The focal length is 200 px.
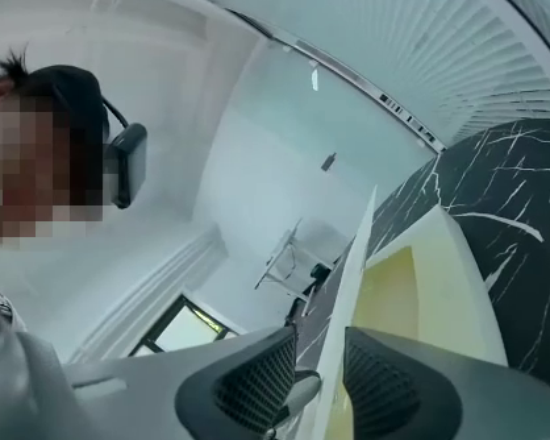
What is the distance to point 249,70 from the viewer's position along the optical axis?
6.671 ft

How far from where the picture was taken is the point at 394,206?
53.2 cm

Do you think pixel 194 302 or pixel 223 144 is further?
pixel 194 302

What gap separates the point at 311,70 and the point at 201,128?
171.0 cm

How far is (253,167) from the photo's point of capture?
262.0cm

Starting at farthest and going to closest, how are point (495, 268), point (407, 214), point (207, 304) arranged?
1. point (207, 304)
2. point (407, 214)
3. point (495, 268)

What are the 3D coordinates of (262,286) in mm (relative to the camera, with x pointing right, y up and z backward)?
(-253, -1208, -3557)

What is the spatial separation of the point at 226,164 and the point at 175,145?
1.040m

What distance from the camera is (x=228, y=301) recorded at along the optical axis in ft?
10.323

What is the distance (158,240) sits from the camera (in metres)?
3.230

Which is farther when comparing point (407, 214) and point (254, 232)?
point (254, 232)

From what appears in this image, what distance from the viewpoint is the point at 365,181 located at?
6.648 feet

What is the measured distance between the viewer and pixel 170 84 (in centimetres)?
248.8

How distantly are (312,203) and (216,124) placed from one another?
5.544 feet

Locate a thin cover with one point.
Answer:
(351, 283)

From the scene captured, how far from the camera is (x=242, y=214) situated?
10.137 feet

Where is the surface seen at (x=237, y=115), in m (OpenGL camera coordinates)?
(-0.498, 1.287, -2.366)

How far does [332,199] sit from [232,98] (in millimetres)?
1754
